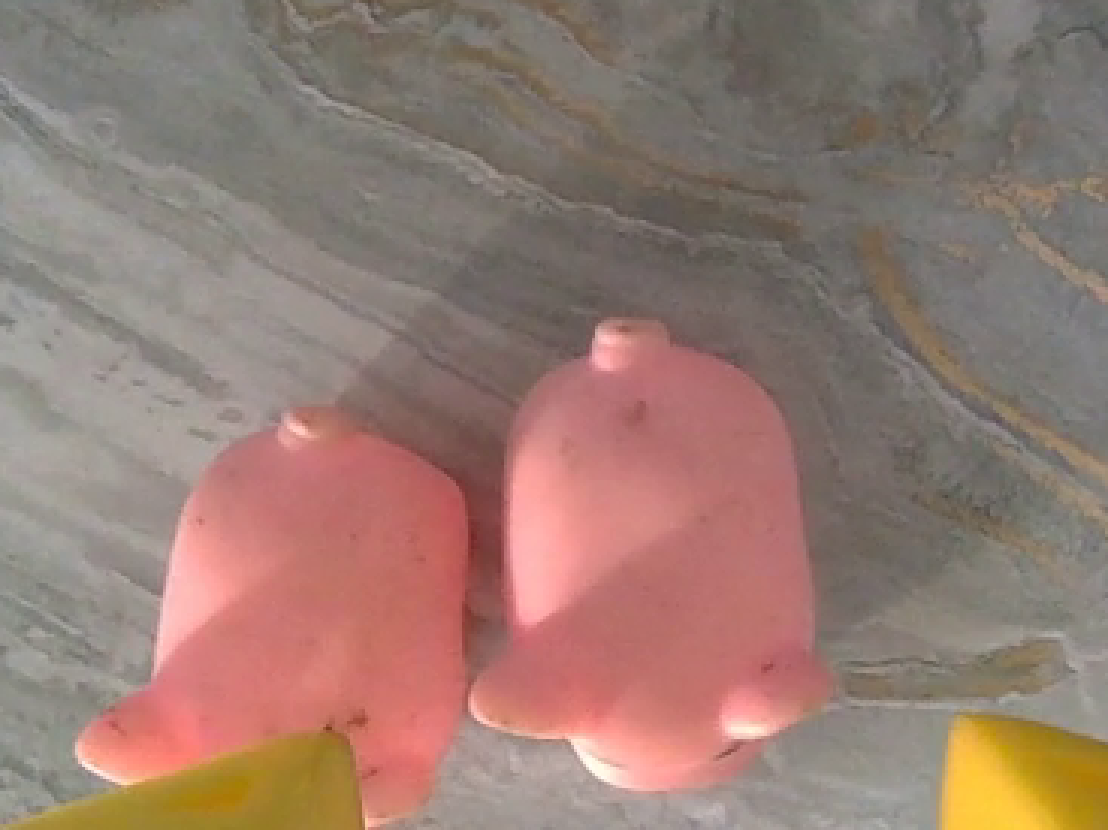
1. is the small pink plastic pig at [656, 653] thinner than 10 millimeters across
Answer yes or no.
No
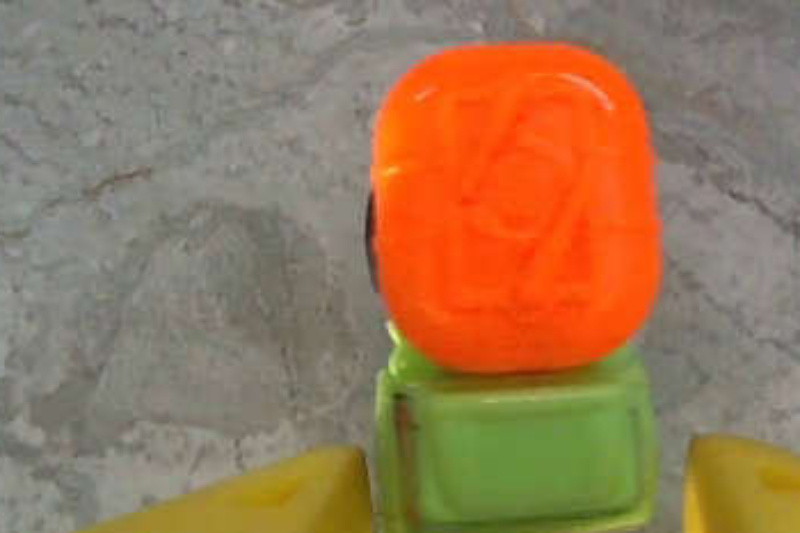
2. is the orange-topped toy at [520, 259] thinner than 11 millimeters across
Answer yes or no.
No
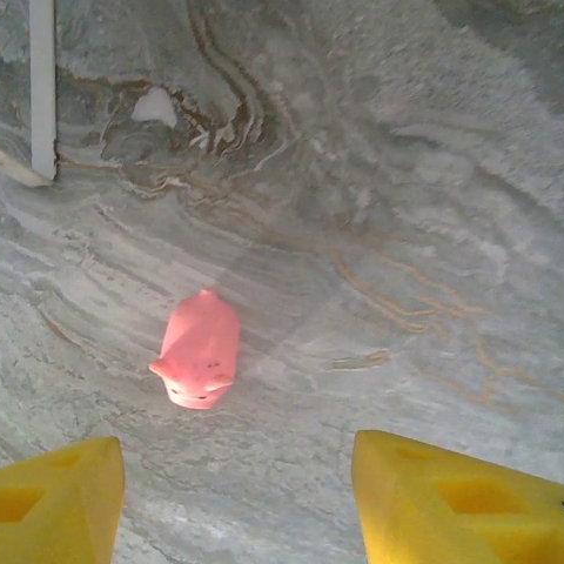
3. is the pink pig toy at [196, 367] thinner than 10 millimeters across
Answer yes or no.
No
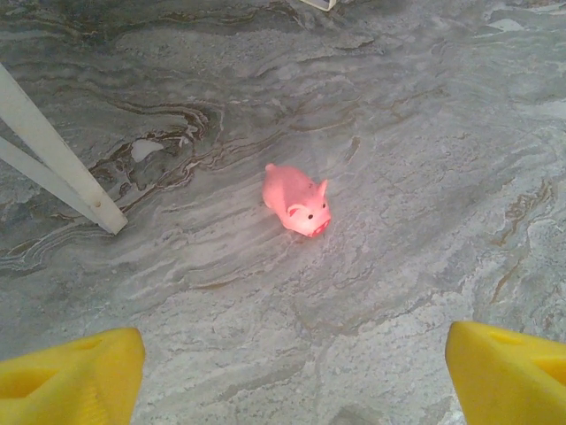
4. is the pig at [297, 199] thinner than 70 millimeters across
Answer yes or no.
Yes
